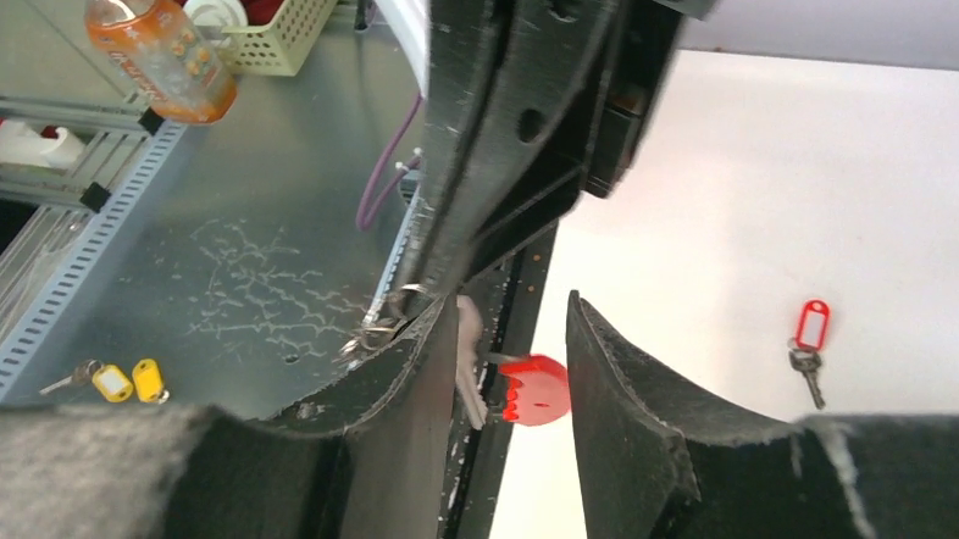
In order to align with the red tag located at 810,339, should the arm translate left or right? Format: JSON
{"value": "right"}
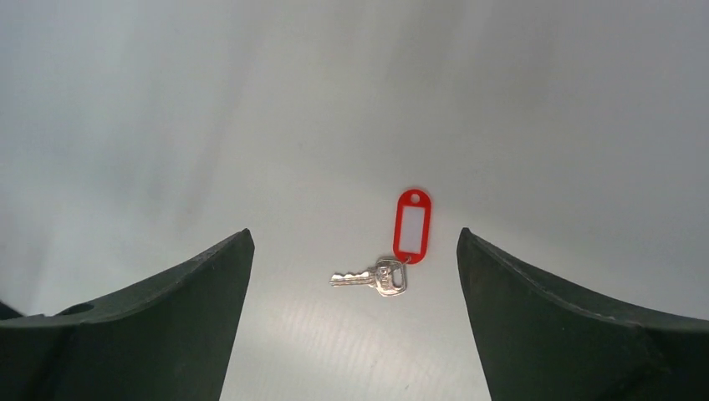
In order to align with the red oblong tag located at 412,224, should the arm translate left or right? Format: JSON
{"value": "right"}
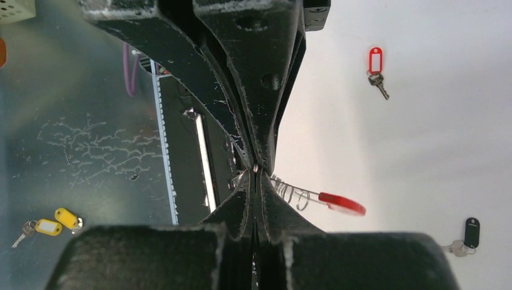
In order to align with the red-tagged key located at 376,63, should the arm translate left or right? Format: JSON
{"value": "right"}
